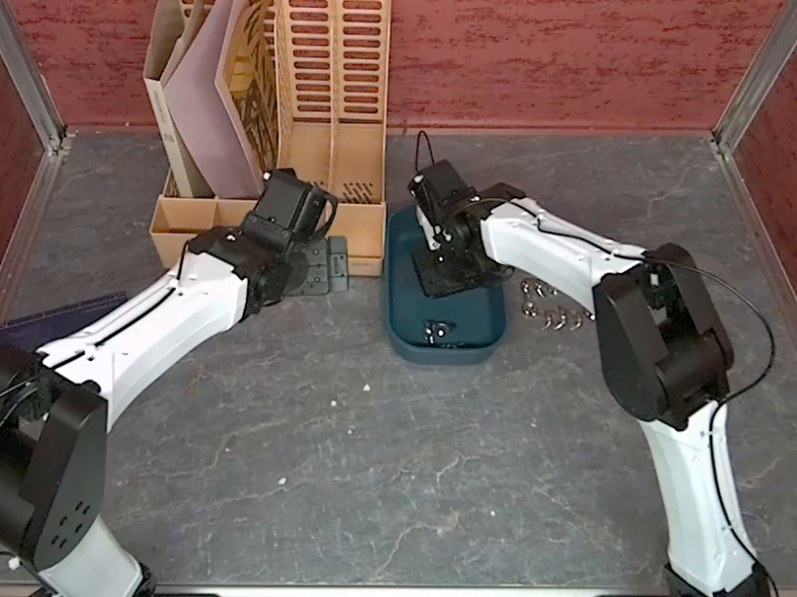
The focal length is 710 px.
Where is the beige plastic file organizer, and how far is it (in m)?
(307, 75), 1.178 m
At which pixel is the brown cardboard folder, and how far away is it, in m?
(172, 23), 0.985 m
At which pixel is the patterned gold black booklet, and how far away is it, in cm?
(254, 74), 103.3 cm
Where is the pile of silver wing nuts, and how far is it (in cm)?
(431, 331), 97.9 cm
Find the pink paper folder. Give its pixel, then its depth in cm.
(220, 146), 102.4 cm
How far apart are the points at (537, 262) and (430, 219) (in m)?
0.199
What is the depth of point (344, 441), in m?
0.892
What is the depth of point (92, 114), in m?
1.253
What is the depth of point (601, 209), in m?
1.141
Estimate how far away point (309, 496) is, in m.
0.850
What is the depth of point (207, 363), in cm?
95.8
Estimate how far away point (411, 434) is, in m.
0.899
